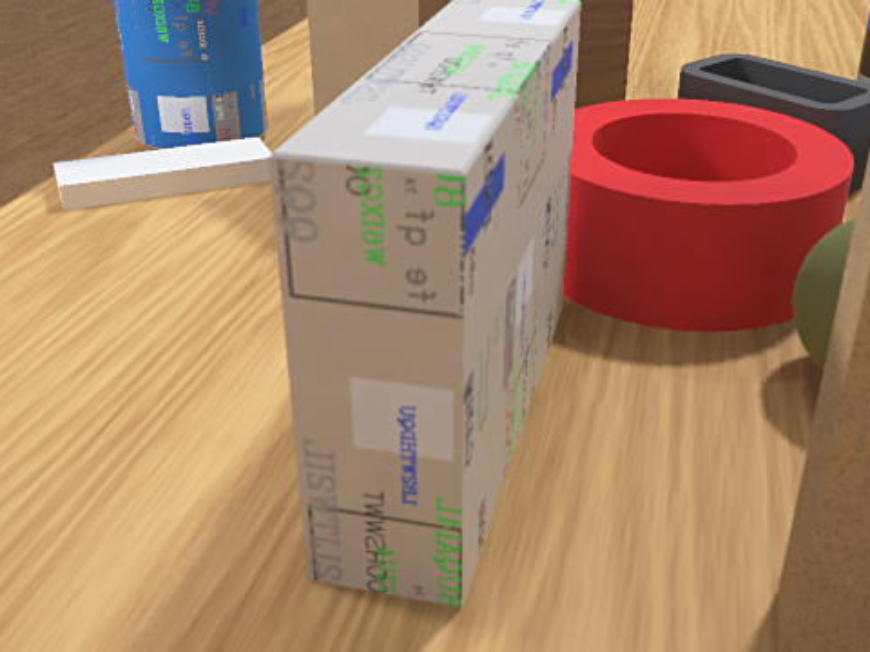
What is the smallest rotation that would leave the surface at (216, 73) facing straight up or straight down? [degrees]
90°
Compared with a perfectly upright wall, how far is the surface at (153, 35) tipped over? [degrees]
0°
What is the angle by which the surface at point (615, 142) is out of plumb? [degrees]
0°
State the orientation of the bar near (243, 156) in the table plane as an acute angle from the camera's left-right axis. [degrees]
22°
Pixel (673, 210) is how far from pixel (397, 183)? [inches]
6.6 in
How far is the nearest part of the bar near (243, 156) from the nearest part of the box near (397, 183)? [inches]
5.6 in
